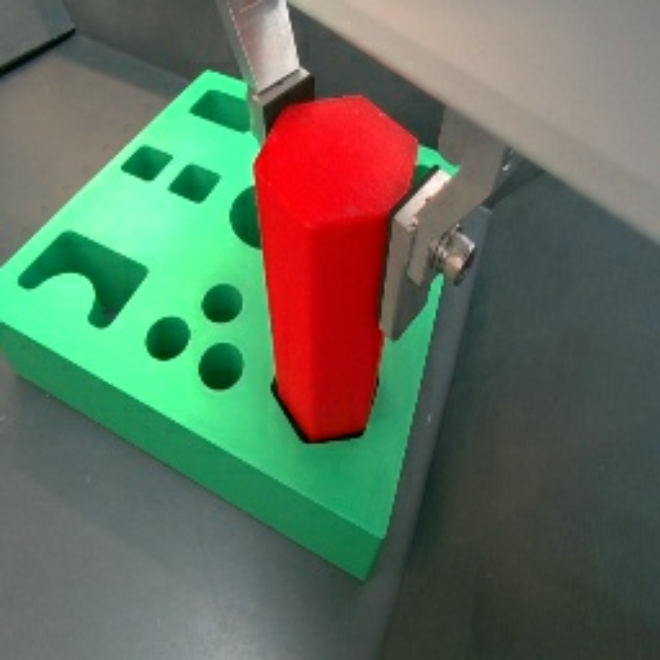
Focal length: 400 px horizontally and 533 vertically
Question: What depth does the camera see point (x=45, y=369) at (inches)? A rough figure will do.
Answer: 9in

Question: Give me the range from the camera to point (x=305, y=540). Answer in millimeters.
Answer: 202mm

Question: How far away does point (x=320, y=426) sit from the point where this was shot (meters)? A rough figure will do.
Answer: 0.17m

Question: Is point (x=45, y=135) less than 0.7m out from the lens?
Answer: Yes

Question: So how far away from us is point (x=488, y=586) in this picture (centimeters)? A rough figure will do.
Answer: 17cm

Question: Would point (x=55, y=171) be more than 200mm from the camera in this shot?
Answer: Yes

